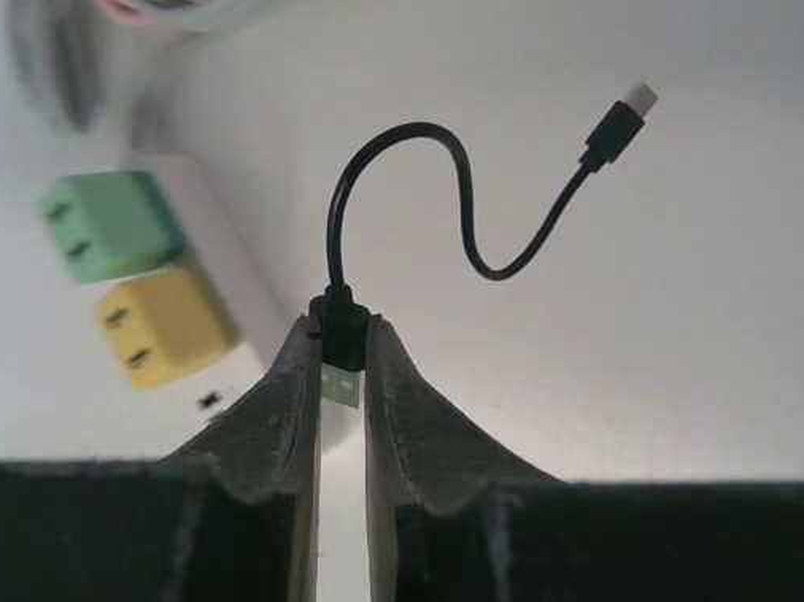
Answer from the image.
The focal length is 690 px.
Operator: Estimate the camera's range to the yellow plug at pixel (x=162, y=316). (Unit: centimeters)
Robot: Roughly 26.0cm.
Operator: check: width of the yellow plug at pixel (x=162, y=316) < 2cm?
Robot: No.
